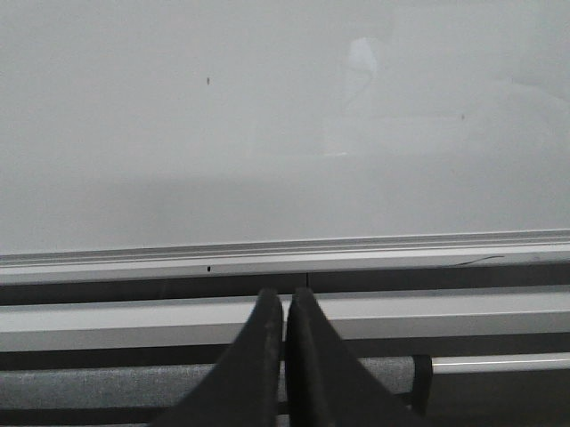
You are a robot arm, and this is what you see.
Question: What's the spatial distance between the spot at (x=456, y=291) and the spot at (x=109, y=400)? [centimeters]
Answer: 21.6cm.

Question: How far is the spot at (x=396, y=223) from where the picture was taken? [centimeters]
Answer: 23.5cm.

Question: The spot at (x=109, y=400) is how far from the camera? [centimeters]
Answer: 26.2cm.

